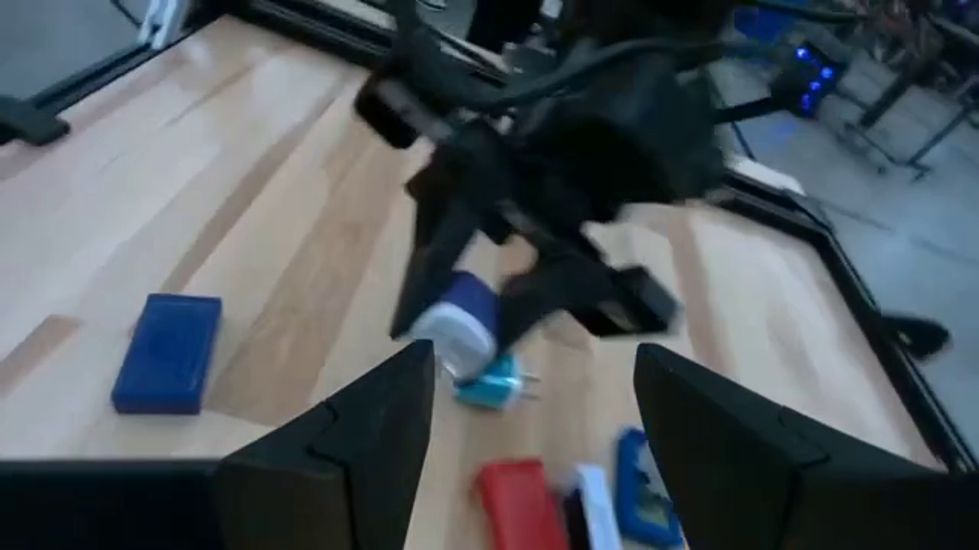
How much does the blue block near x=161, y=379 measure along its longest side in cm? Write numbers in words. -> six centimetres
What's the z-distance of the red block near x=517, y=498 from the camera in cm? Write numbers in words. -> twenty-five centimetres
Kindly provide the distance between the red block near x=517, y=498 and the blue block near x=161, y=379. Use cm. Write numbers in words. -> eighteen centimetres
